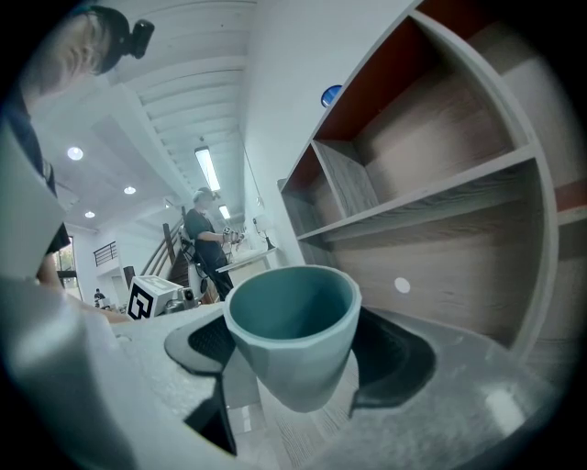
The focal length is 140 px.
Prompt: Find which of point (340, 134) and point (273, 244) lies farther from the camera.
Response: point (273, 244)

Prompt: Find which of point (193, 328) and point (174, 270) lies farther from the camera.
Response: point (174, 270)

Prompt: Estimate the real-world distance between point (217, 265) and point (273, 244).
Response: 2.0ft

